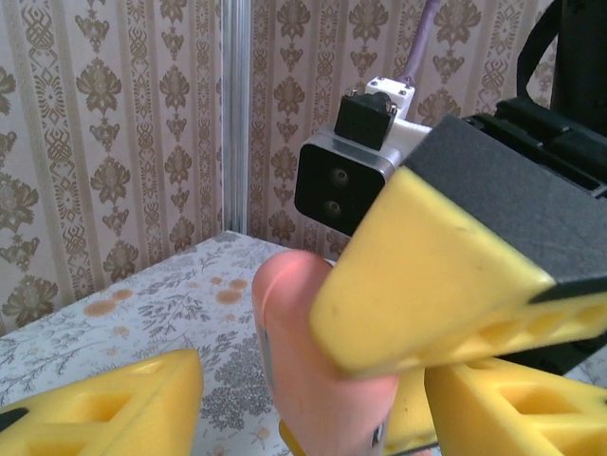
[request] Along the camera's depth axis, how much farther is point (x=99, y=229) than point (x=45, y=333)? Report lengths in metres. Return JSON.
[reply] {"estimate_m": 0.096}
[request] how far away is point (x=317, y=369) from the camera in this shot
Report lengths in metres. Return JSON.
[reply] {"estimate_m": 0.073}
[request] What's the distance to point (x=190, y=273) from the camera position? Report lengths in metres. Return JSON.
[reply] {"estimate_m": 0.635}
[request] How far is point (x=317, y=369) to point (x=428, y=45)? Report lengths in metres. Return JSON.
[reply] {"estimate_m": 0.635}
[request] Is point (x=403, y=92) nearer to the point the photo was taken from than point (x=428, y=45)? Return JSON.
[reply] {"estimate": true}
